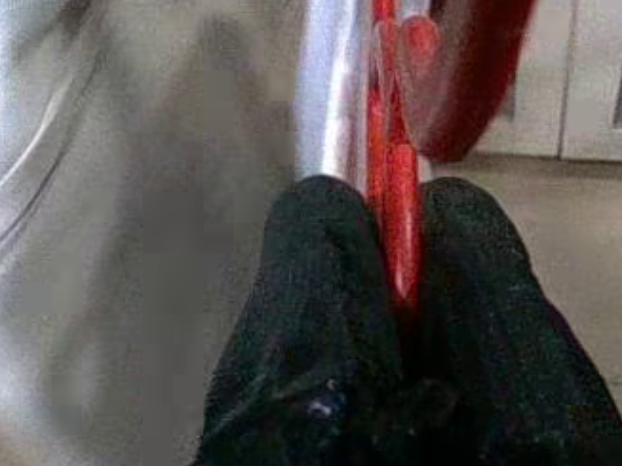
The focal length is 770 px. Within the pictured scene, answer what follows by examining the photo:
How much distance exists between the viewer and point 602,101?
0.948 metres

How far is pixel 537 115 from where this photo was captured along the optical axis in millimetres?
993

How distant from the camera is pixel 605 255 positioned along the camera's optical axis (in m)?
0.947

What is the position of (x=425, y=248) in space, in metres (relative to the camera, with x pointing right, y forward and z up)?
(0.012, 0.079, -0.001)

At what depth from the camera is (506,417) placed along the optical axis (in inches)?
2.50

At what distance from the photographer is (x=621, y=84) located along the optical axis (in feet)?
3.069

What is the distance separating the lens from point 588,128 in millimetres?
986

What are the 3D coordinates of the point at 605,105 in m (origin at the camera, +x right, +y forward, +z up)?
(0.371, 0.951, 0.160)

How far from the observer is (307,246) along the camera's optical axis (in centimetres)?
7.9

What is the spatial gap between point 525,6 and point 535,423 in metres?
0.033

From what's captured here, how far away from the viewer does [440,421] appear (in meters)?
0.064
